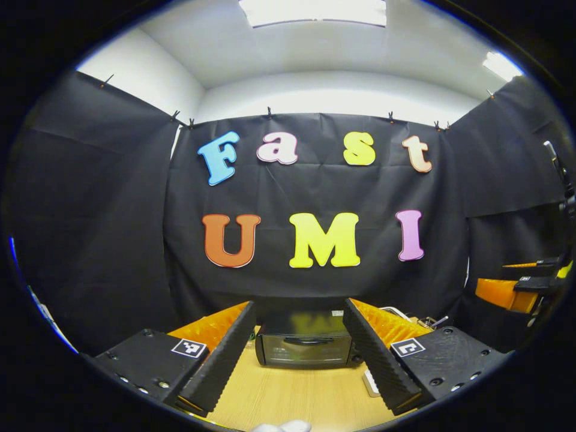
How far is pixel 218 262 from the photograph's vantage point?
0.879 metres

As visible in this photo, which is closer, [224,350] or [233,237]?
[224,350]

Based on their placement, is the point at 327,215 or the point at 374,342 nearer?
the point at 374,342

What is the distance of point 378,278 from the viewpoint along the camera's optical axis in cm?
79.0

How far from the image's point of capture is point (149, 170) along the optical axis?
30.97 inches

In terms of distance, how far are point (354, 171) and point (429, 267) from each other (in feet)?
2.314

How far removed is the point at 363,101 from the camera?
1062mm

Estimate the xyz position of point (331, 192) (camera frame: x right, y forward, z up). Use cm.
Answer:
(21.2, 91.6, 13.3)

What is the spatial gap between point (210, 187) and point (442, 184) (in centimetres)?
128.7

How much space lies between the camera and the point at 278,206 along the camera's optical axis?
924 mm

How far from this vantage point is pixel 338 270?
82.9cm

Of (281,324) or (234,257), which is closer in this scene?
(281,324)

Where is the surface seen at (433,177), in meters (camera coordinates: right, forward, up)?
(0.793, 0.811, 0.252)

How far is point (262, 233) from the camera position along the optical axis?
904 millimetres

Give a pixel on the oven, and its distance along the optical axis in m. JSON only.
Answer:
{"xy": [304, 348], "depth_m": 0.424}

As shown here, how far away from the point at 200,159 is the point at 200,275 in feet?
2.410

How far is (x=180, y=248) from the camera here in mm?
867

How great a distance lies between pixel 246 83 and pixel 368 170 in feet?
5.380
